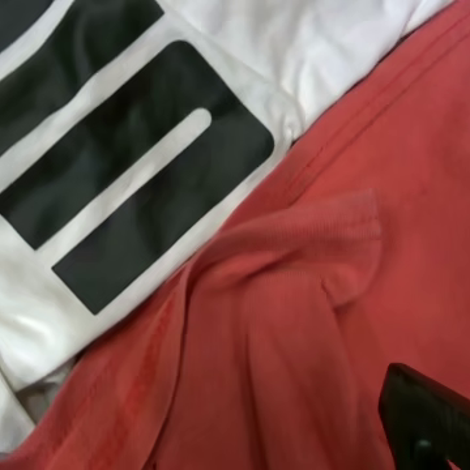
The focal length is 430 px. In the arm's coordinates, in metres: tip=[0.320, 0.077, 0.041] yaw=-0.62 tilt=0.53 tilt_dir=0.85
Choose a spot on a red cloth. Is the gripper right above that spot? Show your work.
Red cloth: at (230, 380)
Spot straight below the gripper: (169, 351)
Error right in the picture ≈ 0.020 m
Error up in the picture ≈ -0.011 m
Picture right, in the arm's axes = (cos(yaw), sin(yaw)) = (cos(-0.62), sin(-0.62)) = (0.814, -0.581)
Picture up, in the arm's axes = (-sin(yaw), cos(yaw)) = (0.581, 0.814)
Move = error right × picture right + error up × picture up = 0.020 × (0.814, -0.581) + (-0.011) × (0.581, 0.814) = (0.010, -0.021) m
New position = tip + move = (0.320, 0.077) + (0.010, -0.021) = (0.330, 0.056) m
Length of the move = √(0.010² + (-0.021)²) = 0.023 m
Lined up (within 0.02 m)? 0.023 ≥ 0.02, so no
